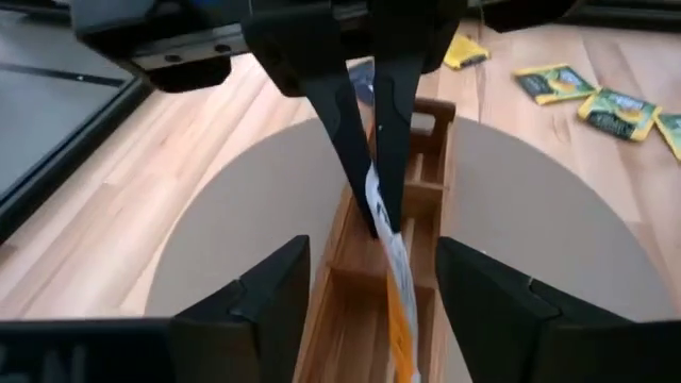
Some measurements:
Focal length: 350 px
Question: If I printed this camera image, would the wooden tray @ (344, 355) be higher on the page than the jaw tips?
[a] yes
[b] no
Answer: b

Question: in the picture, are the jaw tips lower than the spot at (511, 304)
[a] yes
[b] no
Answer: b

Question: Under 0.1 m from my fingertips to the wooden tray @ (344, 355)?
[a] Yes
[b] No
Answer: b

